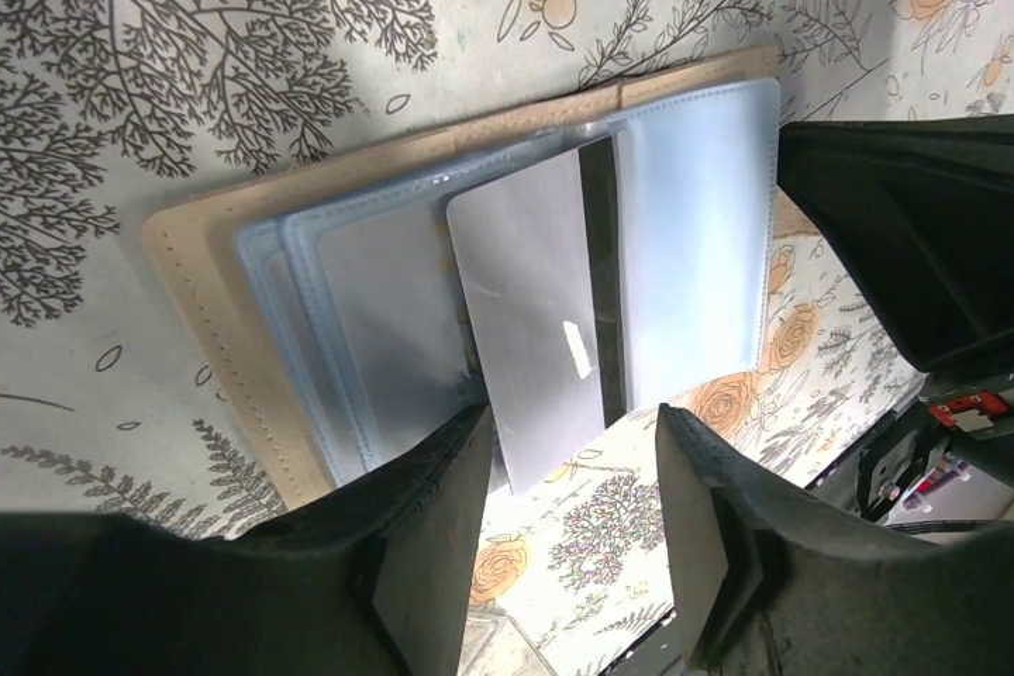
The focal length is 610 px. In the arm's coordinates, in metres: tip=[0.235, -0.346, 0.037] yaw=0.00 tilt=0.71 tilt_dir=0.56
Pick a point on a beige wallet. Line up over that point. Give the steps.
Beige wallet: at (189, 231)
Spot straight below the gripper: (535, 387)
Error right in the image ≈ -0.066 m
Error up in the image ≈ 0.054 m
Image right, in the arm's axes = (cos(yaw), sin(yaw)) = (cos(0.00), sin(0.00)) = (1.000, 0.000)
Image up, in the arm's axes = (-sin(yaw), cos(yaw)) = (0.000, 1.000)
Move = error right × image right + error up × image up = -0.066 × (1.000, 0.000) + 0.054 × (0.000, 1.000) = (-0.066, 0.054) m
Target = tip + move = (0.235, -0.346) + (-0.066, 0.054) = (0.169, -0.292) m
Distance to move = √((-0.066)² + 0.054²) = 0.085 m
Already lined up (within 0.02 m)? 0.085 ≥ 0.02, so no
